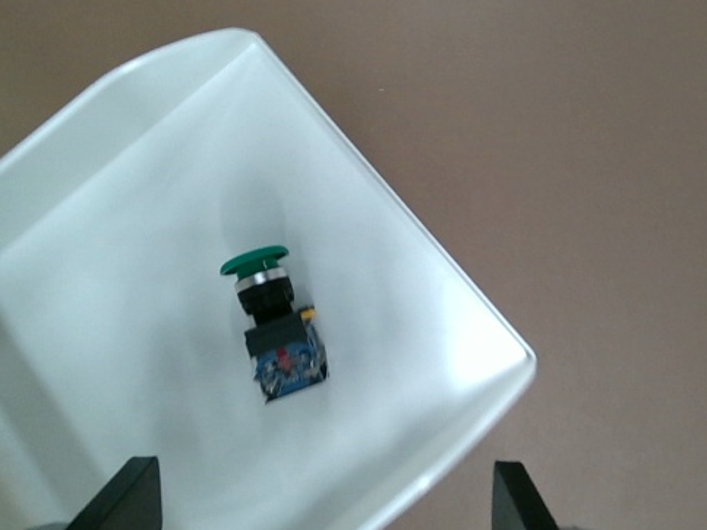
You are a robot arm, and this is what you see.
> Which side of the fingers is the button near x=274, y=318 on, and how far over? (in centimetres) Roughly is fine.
Close to 4 centimetres to the left.
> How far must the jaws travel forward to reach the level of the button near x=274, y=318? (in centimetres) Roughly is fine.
15 centimetres more.
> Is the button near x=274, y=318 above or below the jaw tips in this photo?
The button near x=274, y=318 appears above the jaw tips in the photo.
